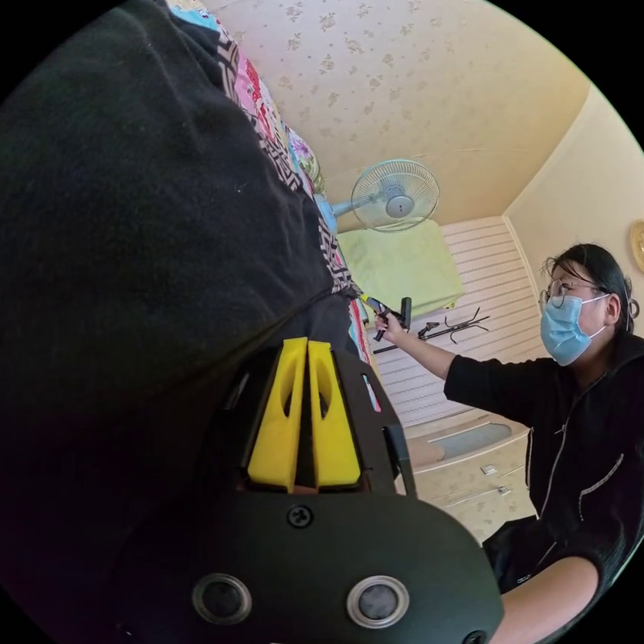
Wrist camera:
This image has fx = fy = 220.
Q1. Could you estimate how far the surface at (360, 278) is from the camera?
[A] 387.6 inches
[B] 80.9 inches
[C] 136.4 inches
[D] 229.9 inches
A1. B

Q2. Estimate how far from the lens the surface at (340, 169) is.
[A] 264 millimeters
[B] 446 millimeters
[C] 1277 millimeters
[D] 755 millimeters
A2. C

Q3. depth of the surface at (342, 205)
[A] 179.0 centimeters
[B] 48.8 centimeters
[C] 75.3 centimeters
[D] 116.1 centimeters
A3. D

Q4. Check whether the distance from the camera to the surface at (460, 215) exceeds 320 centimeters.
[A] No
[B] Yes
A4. A

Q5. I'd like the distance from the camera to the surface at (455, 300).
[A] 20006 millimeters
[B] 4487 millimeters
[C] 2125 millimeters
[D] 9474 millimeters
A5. C

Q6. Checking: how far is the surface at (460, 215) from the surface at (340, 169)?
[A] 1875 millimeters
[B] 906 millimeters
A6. A

